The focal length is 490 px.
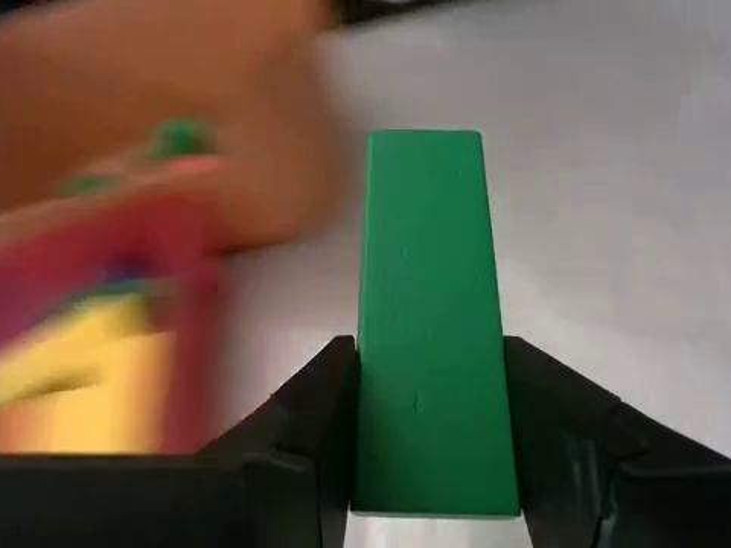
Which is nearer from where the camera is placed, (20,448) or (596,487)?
(596,487)

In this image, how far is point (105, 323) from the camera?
20.9cm

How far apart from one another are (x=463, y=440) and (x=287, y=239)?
0.779 feet

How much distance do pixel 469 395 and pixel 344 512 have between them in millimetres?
31

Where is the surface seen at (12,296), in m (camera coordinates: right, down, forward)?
(-0.201, 0.013, 0.280)

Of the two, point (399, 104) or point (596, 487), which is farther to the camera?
point (399, 104)

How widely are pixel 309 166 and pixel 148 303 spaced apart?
113 mm

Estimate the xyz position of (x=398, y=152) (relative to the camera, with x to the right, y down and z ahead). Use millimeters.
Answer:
(8, -30, 123)

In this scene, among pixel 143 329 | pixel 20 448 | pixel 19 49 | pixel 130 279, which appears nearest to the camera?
pixel 20 448

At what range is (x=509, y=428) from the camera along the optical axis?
0.09 m

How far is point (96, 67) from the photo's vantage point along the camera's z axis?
1.241 ft

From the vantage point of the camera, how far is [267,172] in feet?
0.86

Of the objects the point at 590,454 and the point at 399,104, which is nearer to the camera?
the point at 590,454

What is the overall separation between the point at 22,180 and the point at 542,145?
37.8cm

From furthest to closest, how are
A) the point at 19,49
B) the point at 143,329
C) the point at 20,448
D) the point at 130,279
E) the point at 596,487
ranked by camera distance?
1. the point at 19,49
2. the point at 130,279
3. the point at 143,329
4. the point at 20,448
5. the point at 596,487

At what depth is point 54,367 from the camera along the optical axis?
8.07 inches

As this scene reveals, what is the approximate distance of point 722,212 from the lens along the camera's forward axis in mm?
239

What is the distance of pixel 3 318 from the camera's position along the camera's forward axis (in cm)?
27.3

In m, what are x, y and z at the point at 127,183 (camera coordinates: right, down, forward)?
(-0.122, -0.046, 0.253)

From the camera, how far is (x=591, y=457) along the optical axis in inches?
2.50

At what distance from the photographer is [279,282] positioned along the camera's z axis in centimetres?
28.9

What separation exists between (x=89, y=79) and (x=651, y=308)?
0.42 meters

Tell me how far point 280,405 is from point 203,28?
365mm
